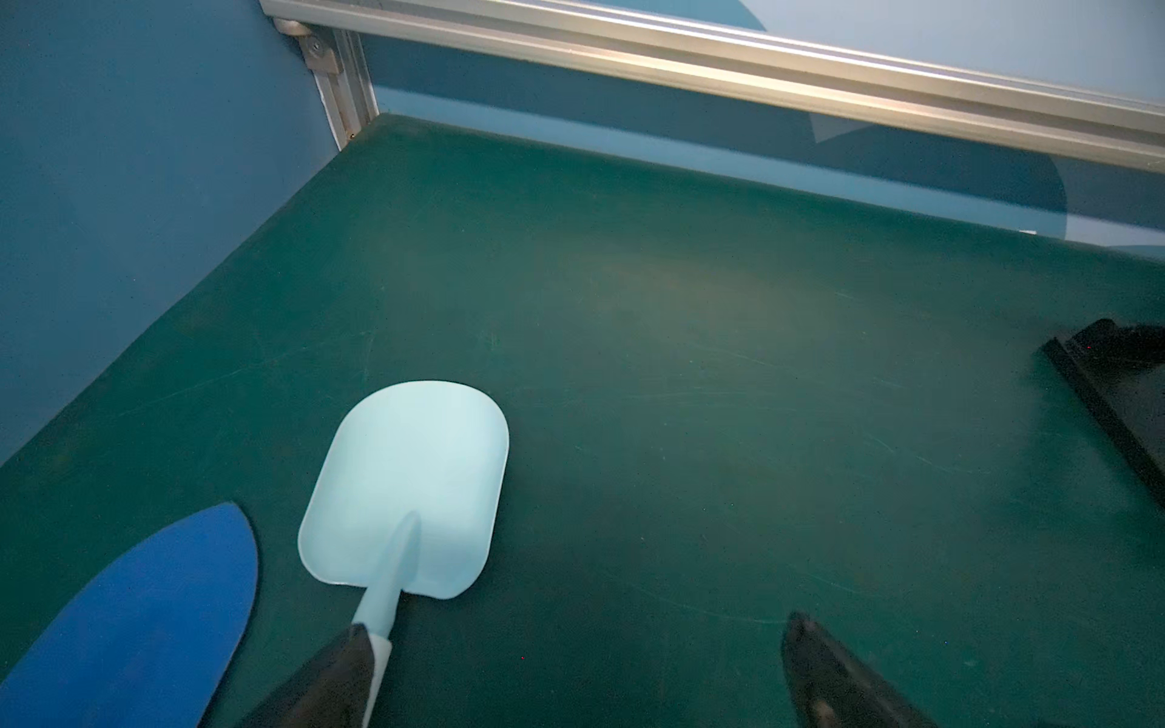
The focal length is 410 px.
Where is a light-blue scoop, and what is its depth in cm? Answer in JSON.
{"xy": [407, 492], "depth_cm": 15.8}
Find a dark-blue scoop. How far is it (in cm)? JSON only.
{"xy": [144, 623], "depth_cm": 13.4}
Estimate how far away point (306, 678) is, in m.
0.07
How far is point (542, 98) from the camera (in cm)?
35.2
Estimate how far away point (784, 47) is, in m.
0.28
